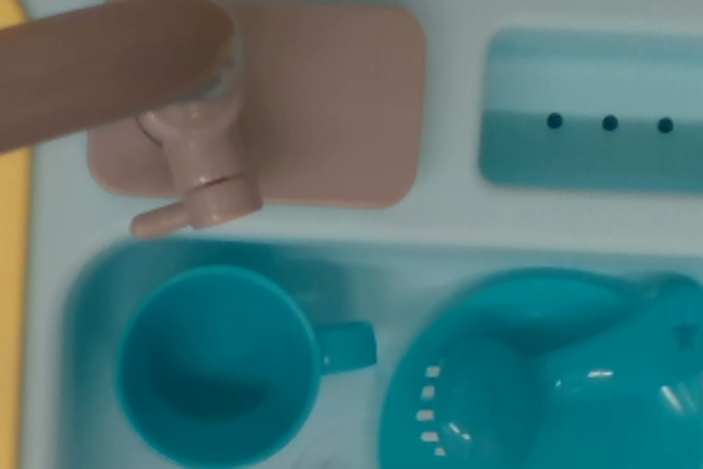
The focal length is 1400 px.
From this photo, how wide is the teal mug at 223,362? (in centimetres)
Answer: 5.7 cm
